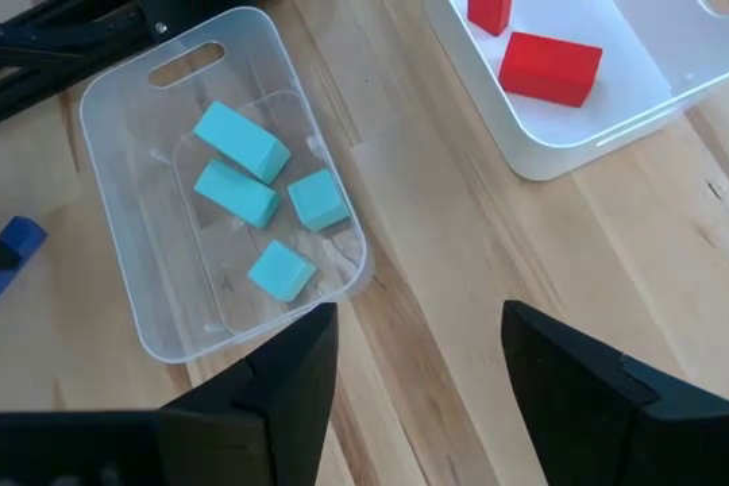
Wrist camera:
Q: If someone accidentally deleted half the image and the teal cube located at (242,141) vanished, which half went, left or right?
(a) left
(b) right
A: a
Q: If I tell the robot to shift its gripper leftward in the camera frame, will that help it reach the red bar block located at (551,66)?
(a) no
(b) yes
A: a
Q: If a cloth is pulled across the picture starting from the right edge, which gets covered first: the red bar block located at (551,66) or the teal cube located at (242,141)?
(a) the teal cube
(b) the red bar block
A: b
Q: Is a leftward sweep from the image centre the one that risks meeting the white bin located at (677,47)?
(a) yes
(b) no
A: b
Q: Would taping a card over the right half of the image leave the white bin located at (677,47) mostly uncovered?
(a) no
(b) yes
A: a
